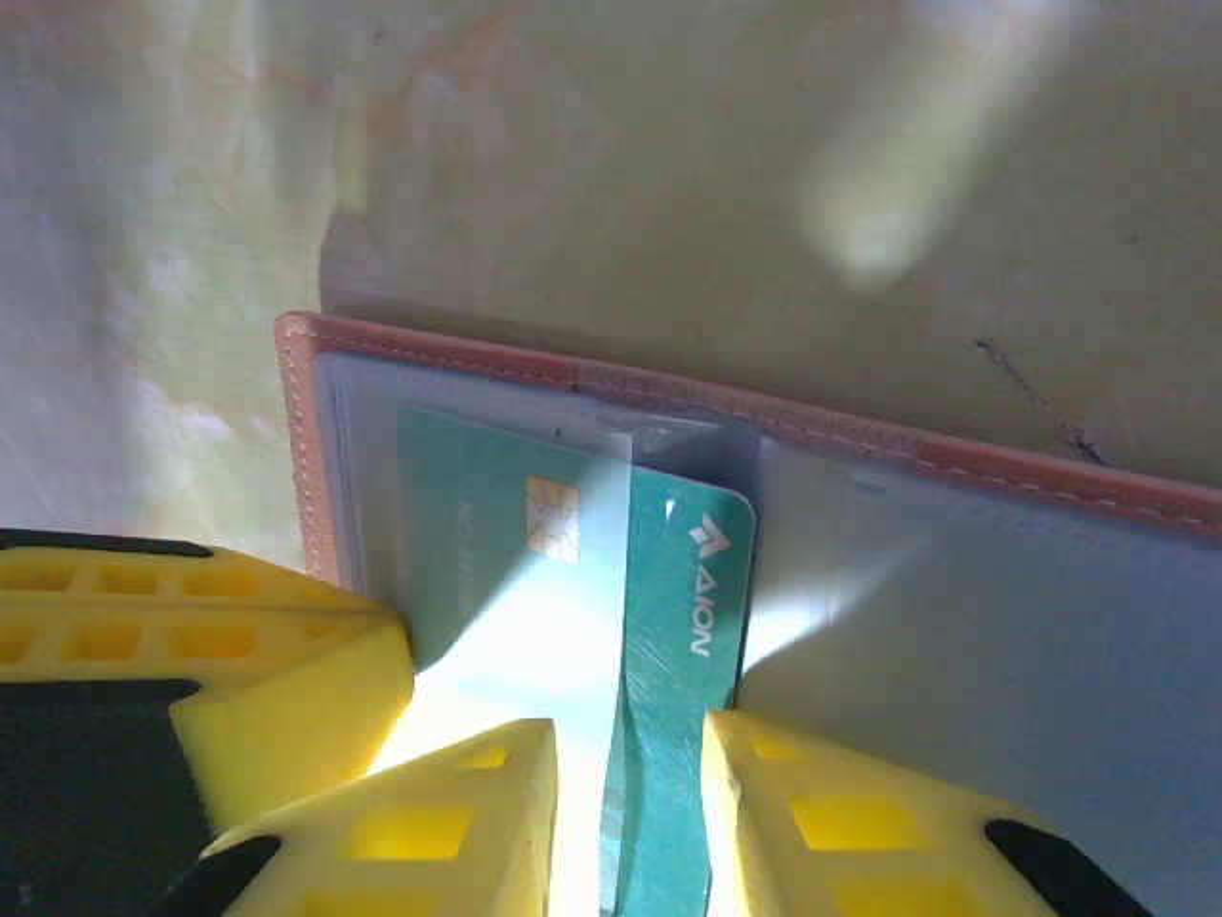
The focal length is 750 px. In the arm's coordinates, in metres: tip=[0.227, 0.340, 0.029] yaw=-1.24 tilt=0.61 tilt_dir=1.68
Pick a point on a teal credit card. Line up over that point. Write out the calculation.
Teal credit card: pixel (690, 526)
Spot straight below the gripper: (659, 721)
Error right in the picture ≈ 0.005 m
Error up in the picture ≈ 0.029 m
Picture right, in the arm's axes = (cos(yaw), sin(yaw)) = (cos(-1.24), sin(-1.24)) = (0.325, -0.946)
Picture up, in the arm's axes = (-sin(yaw), cos(yaw)) = (0.946, 0.325)
Move = error right × picture right + error up × picture up = 0.005 × (0.325, -0.946) + 0.029 × (0.946, 0.325) = (0.029, 0.005) m
Goal = tip + move = (0.227, 0.340) + (0.029, 0.005) = (0.256, 0.345) m
Length of the move = √(0.029² + 0.005²) = 0.029 m
Lined up before moving (within 0.02 m)? 0.029 ≥ 0.02, so no
